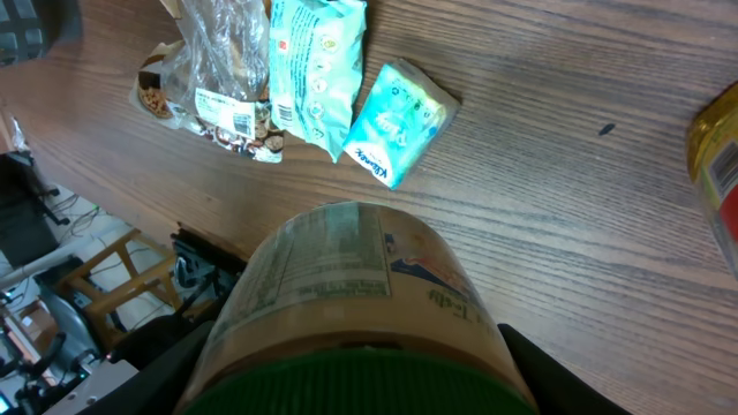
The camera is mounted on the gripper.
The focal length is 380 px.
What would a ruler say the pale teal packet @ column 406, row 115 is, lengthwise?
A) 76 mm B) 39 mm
A)
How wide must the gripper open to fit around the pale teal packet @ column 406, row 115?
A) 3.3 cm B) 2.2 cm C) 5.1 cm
C)
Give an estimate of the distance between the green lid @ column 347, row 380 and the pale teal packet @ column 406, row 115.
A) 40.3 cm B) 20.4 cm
B)
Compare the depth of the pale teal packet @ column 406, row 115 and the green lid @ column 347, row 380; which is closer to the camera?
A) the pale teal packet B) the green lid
B)
